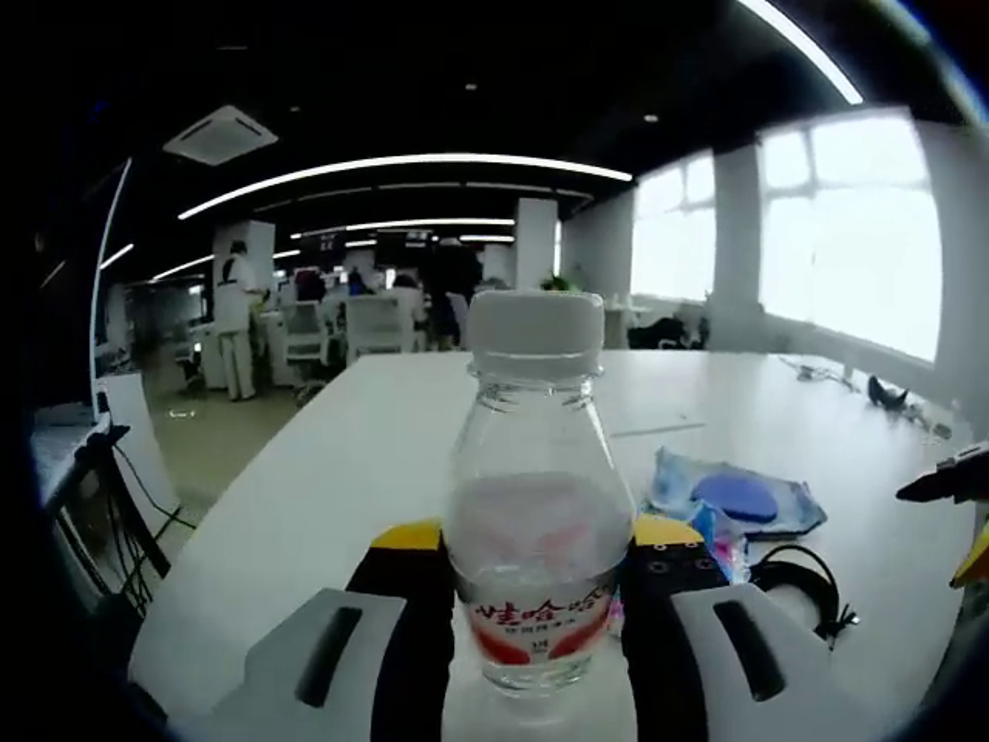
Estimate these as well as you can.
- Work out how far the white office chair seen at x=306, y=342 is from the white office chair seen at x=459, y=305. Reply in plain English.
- The straight-line distance between the white office chair seen at x=306, y=342 and the white office chair seen at x=459, y=305 is 153.9 centimeters.
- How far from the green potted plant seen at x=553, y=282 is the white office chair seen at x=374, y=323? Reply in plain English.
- The vector from the white office chair seen at x=374, y=323 to the green potted plant seen at x=553, y=282 has a length of 205.4 centimeters.
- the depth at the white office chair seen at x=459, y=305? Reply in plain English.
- Judging by eye, the white office chair seen at x=459, y=305 is 205.1 centimeters from the camera.
